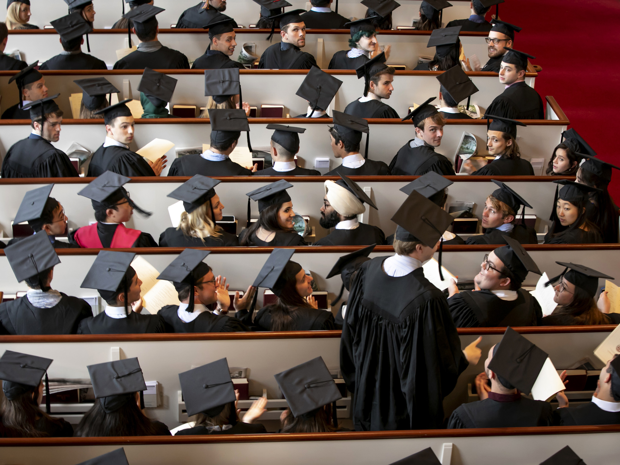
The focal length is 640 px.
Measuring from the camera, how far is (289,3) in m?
7.29

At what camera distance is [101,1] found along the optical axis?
781 cm

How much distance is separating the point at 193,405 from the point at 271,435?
0.40m

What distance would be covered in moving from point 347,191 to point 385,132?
4.92 feet

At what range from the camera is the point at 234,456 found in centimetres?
289

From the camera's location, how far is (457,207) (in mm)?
4996

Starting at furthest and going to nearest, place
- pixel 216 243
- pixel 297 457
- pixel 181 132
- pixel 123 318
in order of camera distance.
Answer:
pixel 181 132 > pixel 216 243 > pixel 123 318 > pixel 297 457

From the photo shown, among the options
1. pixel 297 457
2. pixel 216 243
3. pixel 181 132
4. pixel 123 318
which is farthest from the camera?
pixel 181 132

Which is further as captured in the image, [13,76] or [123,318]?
[13,76]

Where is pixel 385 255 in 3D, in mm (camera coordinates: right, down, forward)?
(479, 145, 4074)

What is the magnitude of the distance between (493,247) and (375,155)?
5.76 ft

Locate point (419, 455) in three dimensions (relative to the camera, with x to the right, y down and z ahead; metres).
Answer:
(0.47, 0.96, 2.78)

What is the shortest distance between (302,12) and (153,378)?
4671 mm

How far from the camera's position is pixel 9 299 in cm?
405

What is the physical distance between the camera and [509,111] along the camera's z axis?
592 centimetres

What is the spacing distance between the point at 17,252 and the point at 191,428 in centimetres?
143

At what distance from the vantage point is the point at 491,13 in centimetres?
1036

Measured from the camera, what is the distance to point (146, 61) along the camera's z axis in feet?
20.4

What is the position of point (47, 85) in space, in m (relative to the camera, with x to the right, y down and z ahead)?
(-2.45, -1.38, 6.00)

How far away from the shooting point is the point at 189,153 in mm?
5496

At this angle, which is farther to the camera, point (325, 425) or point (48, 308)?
point (48, 308)

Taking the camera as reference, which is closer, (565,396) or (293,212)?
(565,396)

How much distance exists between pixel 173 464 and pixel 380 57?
393 centimetres
